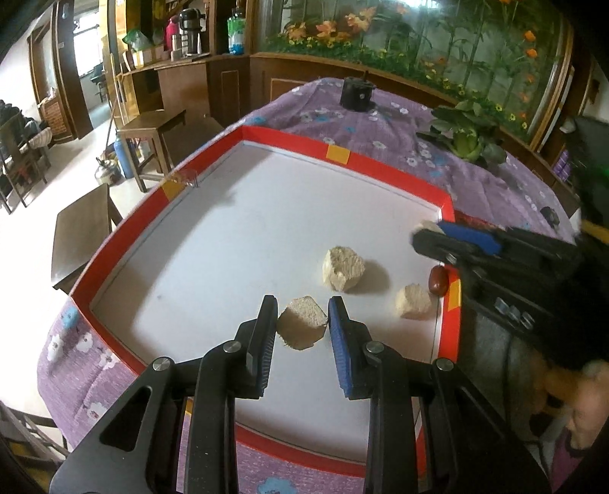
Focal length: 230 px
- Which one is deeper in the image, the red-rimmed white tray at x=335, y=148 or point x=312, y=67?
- Point x=312, y=67
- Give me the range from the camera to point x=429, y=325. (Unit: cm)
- 15.5cm
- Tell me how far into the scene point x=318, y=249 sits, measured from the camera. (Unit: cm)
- 18.5cm
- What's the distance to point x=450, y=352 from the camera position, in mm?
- 125mm
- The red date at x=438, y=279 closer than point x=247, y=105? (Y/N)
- Y
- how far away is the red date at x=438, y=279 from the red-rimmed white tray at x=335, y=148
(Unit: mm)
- 170mm
